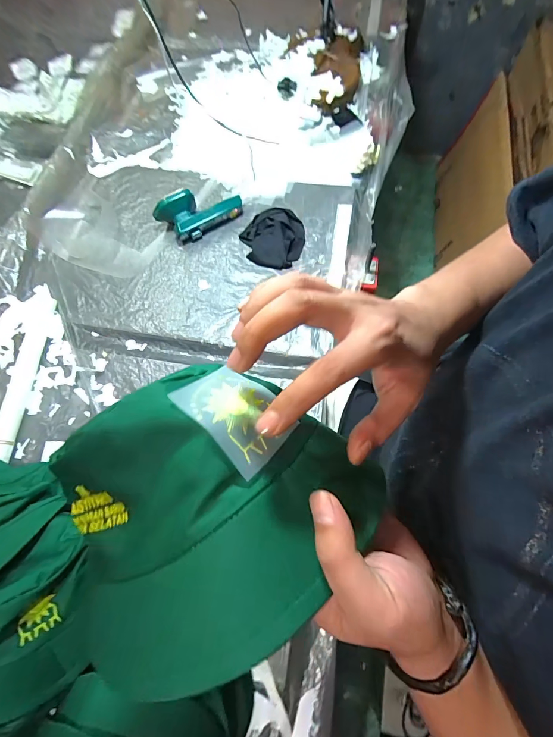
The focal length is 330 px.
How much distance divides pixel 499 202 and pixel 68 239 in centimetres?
162.9

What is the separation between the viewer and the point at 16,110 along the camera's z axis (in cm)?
93.1

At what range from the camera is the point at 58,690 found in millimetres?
400

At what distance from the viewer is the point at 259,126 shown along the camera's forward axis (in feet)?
2.626

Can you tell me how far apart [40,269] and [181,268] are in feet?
1.023

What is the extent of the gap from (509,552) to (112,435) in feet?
0.793

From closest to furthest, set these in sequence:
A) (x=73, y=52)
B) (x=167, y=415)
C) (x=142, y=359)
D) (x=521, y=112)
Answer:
1. (x=167, y=415)
2. (x=142, y=359)
3. (x=73, y=52)
4. (x=521, y=112)

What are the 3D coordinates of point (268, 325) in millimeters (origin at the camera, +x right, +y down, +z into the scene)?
(-4, -23, 173)

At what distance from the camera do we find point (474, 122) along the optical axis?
137.5 centimetres

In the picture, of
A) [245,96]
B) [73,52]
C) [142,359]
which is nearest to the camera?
[142,359]

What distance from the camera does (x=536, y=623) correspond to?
177 millimetres

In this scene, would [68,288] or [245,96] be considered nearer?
[68,288]

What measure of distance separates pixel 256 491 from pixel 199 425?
1.86 inches

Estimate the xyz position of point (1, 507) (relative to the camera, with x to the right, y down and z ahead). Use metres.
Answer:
(-0.368, 0.186, 0.461)

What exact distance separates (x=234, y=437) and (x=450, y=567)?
200 millimetres

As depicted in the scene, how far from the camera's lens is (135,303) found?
2.309ft

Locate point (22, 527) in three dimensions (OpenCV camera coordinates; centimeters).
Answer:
(-33.5, 21.0, 45.5)

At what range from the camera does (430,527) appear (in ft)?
0.937

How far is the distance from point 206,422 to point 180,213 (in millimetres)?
674

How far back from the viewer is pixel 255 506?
17.8 cm

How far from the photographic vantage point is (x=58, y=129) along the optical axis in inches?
35.66

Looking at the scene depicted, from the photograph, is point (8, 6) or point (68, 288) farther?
point (8, 6)
